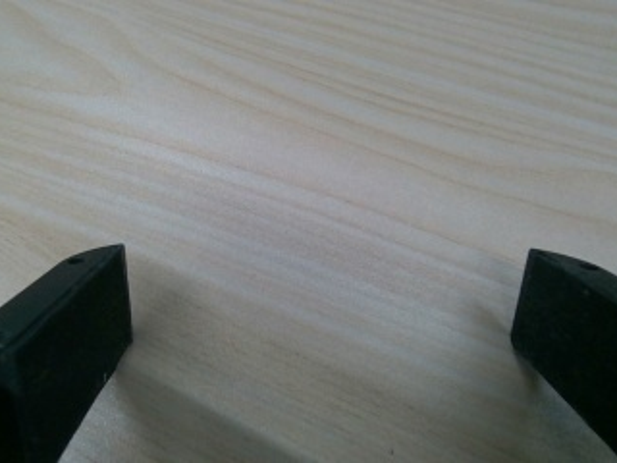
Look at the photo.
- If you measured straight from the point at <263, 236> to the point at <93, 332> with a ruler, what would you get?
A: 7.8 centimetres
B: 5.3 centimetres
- B
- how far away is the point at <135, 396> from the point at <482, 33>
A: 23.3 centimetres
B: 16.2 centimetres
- B
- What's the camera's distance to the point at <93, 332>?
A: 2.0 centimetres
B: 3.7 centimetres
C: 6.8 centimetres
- C
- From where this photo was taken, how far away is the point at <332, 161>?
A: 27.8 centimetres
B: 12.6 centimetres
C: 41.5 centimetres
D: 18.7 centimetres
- B
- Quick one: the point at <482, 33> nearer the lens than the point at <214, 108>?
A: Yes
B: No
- B
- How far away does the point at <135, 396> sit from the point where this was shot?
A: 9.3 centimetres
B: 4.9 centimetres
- A
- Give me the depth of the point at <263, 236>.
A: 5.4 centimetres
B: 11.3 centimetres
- B
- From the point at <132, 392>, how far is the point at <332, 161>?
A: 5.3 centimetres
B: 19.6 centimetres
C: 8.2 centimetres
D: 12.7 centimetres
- C
